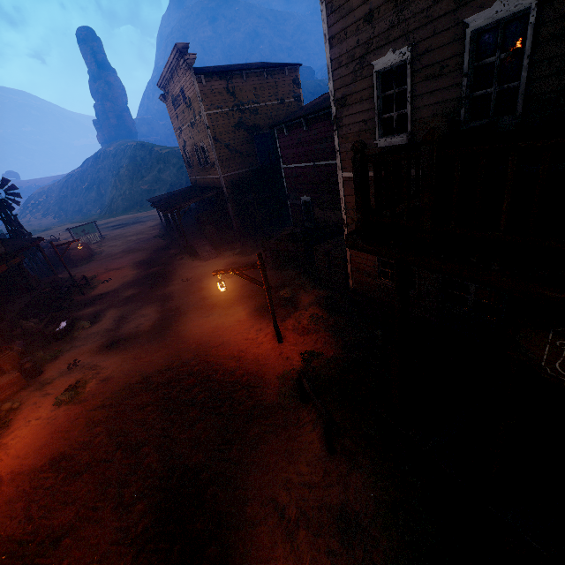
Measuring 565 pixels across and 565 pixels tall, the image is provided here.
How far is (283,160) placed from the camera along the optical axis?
16141mm

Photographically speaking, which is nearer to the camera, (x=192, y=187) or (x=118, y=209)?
(x=192, y=187)

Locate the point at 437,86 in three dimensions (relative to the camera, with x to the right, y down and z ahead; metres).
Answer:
(2.91, -3.67, 5.30)

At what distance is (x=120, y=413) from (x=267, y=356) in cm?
470

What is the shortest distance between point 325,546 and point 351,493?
978mm

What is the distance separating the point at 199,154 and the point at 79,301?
1379 centimetres

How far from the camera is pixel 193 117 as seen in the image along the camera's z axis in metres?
20.7

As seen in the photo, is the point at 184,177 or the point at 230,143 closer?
the point at 230,143

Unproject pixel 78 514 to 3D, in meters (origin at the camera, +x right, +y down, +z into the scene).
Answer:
(-4.39, 4.98, 6.07)

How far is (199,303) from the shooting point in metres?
14.0

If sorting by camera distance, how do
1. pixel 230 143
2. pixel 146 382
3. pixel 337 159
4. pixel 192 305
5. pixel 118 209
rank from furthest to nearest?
pixel 118 209 > pixel 230 143 > pixel 192 305 > pixel 146 382 > pixel 337 159

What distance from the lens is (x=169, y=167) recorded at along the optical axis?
193 feet

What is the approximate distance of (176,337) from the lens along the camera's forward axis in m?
11.6

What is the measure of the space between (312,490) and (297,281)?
923cm

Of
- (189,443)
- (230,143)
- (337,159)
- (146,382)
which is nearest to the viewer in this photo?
(189,443)

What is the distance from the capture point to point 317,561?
15.3ft

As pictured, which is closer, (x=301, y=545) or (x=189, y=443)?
(x=301, y=545)

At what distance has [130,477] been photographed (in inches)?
259

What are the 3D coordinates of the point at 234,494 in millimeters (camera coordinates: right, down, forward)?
(-989, 4363, 5805)

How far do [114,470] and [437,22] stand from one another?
11.5 metres

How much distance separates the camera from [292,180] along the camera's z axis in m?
16.1

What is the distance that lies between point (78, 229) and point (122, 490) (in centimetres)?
3642

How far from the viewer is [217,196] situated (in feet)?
74.9
